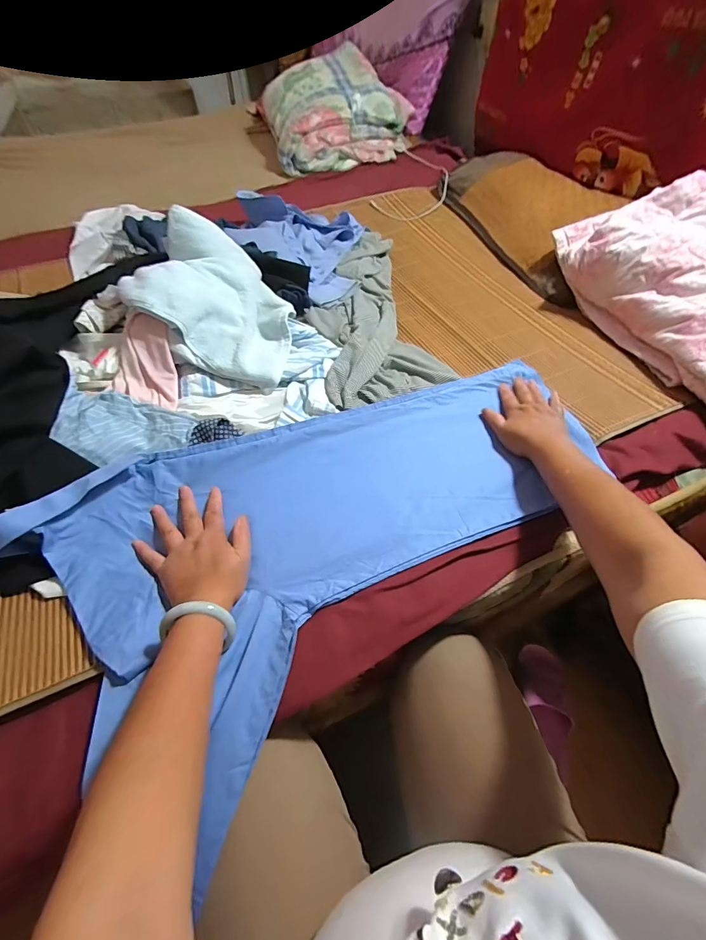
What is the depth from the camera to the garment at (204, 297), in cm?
66.4
